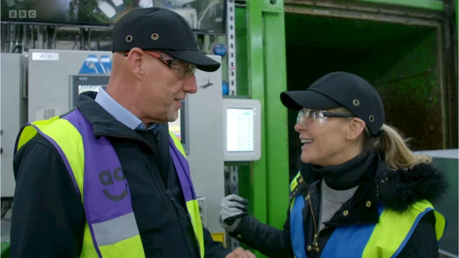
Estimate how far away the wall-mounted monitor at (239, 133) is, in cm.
137.8
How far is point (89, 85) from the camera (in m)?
1.221
